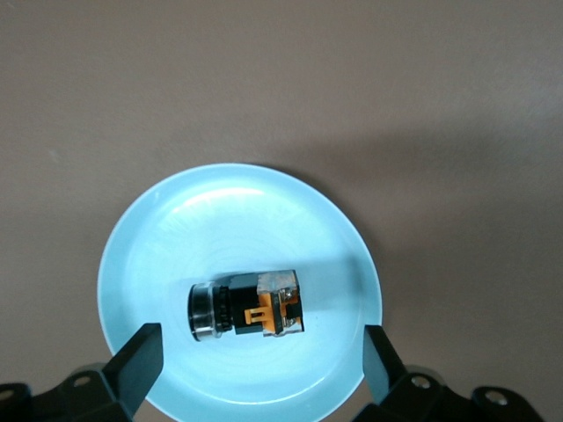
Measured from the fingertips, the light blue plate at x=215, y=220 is 0.087 meters away.
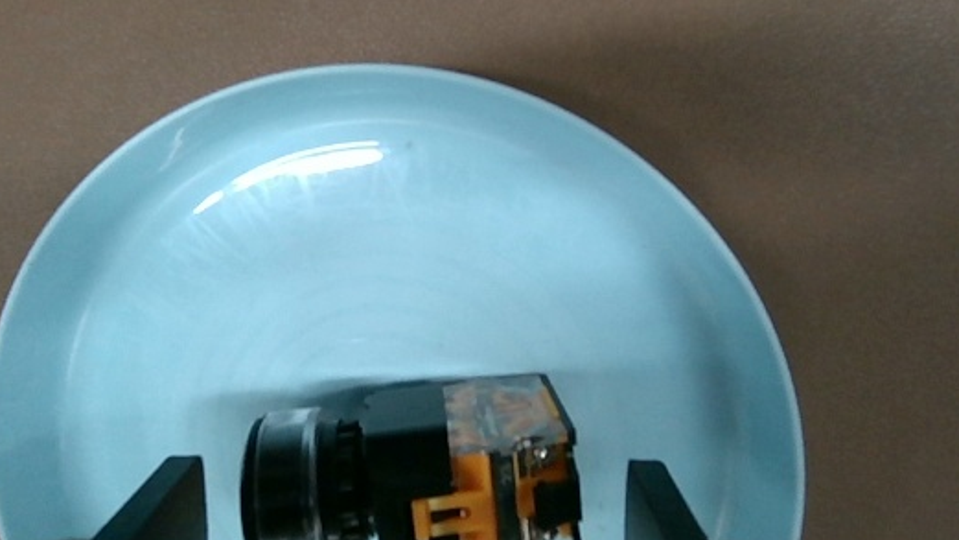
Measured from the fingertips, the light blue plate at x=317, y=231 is 0.066 meters away.
